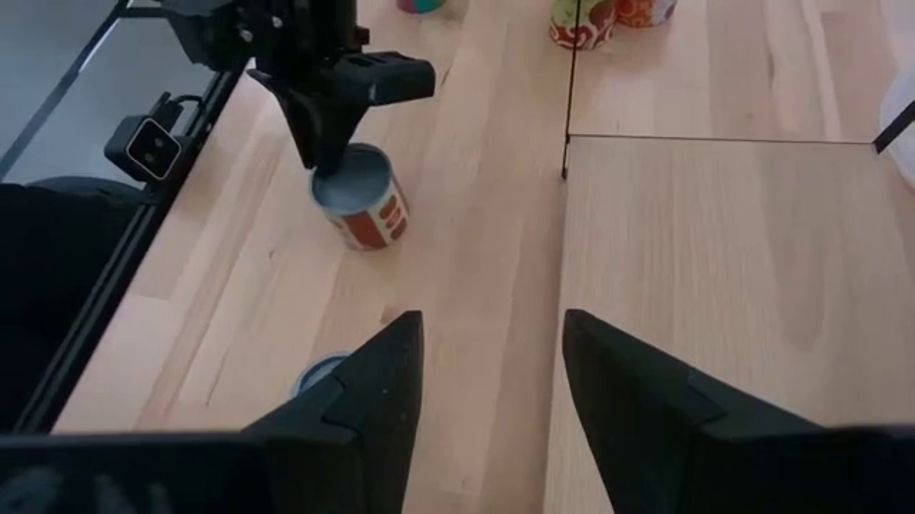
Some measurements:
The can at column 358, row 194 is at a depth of 32.1 cm.
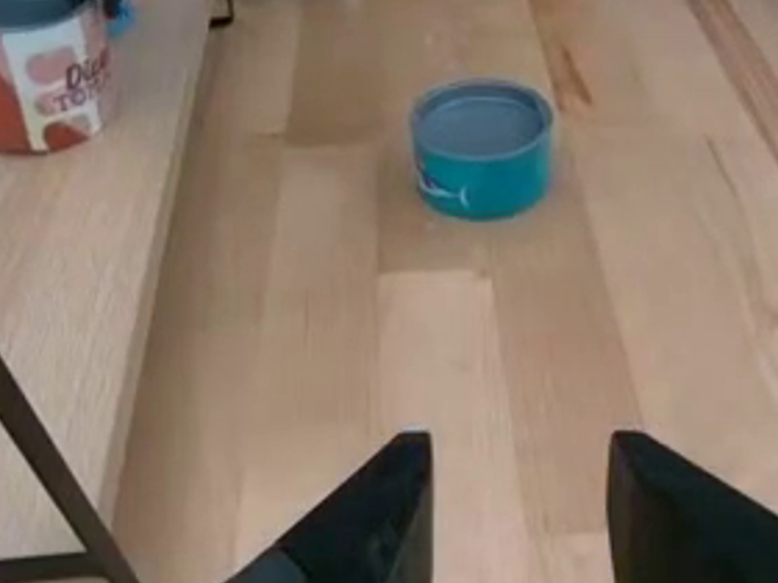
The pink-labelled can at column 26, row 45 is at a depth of 34.4 cm.
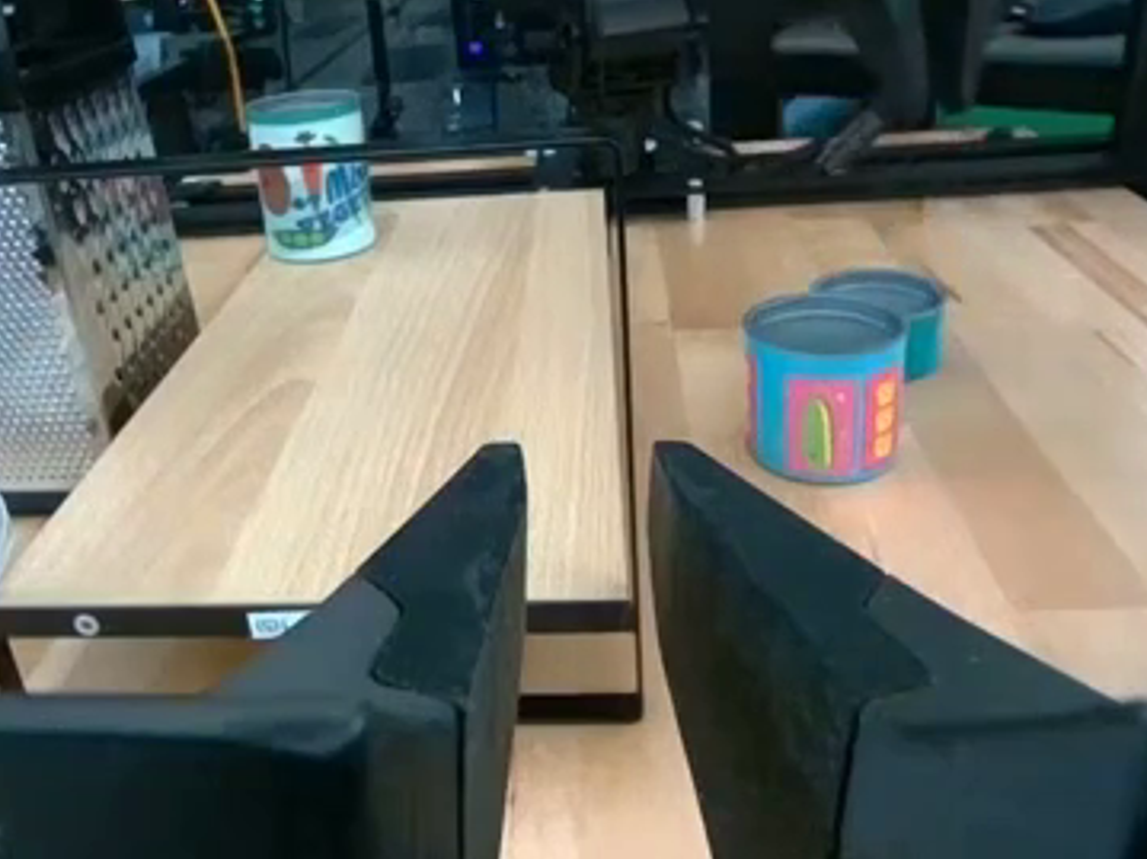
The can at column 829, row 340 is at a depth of 43.4 cm.
